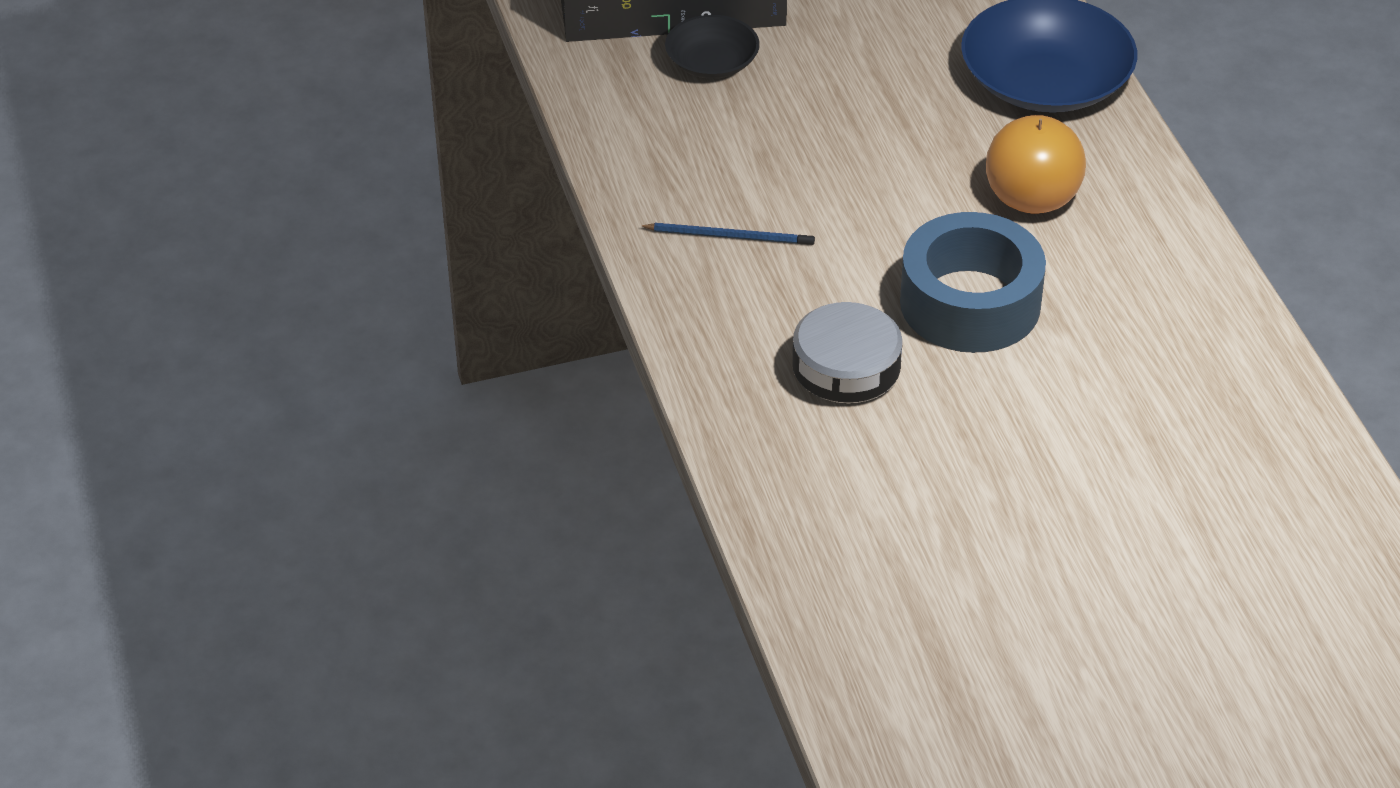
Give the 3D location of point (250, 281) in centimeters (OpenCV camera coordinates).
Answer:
(-55.3, -13.8, 338.2)

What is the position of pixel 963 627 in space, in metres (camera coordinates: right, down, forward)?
(0.189, 0.168, 1.973)

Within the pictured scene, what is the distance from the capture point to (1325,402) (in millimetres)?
2129

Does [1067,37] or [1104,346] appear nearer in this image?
[1104,346]

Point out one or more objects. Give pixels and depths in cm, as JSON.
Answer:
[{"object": "pencil", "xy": [731, 233], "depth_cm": 225.8}]

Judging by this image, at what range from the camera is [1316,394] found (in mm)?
2135

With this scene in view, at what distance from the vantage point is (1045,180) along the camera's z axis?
7.322ft

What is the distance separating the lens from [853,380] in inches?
82.95

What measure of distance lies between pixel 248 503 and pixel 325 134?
2.123 ft

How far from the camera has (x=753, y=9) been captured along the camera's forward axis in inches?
96.14

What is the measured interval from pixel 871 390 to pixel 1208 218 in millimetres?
359

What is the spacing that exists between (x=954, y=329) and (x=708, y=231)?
235 millimetres

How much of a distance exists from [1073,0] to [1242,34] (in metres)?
1.358

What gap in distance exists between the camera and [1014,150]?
88.04 inches

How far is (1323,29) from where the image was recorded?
372.4 cm

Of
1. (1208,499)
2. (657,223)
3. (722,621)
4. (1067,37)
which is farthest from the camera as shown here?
(722,621)

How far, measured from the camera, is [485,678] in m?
2.947

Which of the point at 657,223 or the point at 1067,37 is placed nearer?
the point at 657,223
